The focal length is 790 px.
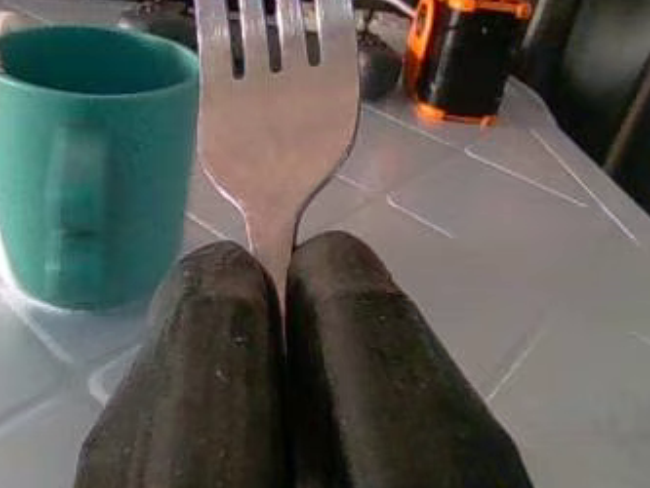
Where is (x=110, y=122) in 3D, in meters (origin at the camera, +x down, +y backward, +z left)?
(-0.039, -0.241, 0.068)

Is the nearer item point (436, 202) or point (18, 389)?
point (18, 389)

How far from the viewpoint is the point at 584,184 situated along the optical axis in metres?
0.52

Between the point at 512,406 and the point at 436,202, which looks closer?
the point at 512,406

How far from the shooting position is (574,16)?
1.06m

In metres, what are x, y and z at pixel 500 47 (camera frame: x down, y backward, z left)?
(-0.133, -0.549, -0.116)

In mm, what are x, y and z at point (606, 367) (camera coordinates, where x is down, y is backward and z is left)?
(50, -340, -113)

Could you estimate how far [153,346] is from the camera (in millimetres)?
74

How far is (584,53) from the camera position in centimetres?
99.5

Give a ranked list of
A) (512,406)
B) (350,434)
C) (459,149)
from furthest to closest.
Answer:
(459,149)
(512,406)
(350,434)

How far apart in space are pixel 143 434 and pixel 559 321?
325mm

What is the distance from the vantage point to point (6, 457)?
22.7 centimetres

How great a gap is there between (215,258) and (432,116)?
496 mm

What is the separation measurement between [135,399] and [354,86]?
0.06 metres

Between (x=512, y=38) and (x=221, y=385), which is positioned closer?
(x=221, y=385)

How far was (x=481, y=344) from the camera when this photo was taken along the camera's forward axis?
0.34 m

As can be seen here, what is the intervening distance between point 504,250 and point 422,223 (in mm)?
43

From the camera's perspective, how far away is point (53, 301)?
0.28m

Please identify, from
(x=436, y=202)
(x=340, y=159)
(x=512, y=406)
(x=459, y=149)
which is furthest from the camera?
(x=459, y=149)

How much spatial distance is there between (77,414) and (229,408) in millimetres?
204

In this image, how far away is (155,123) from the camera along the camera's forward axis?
25.2 cm

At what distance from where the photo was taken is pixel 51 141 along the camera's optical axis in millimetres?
241

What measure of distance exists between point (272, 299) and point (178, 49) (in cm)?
23.3
